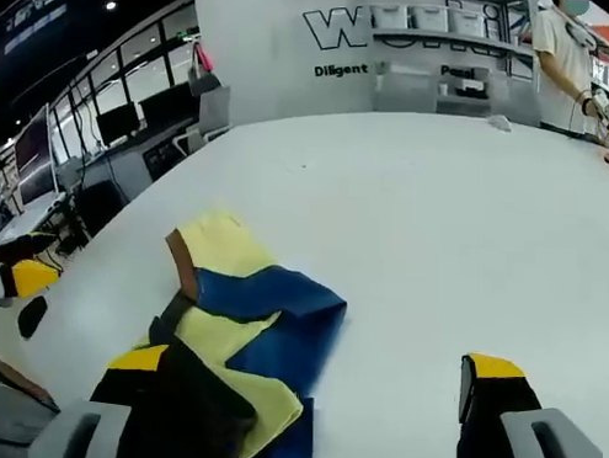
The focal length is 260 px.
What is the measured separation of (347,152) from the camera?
593mm

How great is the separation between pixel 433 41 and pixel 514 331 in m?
2.794

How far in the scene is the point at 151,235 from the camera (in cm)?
42.4

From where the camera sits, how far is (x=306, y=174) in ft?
1.694

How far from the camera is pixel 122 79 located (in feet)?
9.660

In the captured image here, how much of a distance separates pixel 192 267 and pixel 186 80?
3.756m

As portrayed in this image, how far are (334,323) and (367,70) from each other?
266.5 centimetres

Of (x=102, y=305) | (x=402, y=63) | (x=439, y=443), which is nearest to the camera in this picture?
(x=439, y=443)

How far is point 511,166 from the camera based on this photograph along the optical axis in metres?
0.447

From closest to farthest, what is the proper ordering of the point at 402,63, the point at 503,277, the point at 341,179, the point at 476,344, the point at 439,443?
the point at 439,443 → the point at 476,344 → the point at 503,277 → the point at 341,179 → the point at 402,63

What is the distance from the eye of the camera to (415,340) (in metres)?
0.198

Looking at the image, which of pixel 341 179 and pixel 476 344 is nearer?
pixel 476 344

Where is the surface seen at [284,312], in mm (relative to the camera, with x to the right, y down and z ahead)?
(-18, 75, 225)

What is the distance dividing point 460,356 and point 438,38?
9.327ft

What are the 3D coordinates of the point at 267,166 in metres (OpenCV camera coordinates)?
(-0.086, -0.145, 0.590)

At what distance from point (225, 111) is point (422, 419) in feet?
7.378

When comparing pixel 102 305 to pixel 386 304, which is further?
pixel 102 305

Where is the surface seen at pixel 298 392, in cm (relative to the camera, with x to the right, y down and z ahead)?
(-0.6, 12.5, 17.2)

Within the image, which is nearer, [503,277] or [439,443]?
[439,443]

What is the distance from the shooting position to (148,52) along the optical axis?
270.9cm

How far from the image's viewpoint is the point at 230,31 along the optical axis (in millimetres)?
2080

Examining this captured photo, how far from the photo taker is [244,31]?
208.7 cm

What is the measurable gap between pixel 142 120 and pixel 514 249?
4356mm
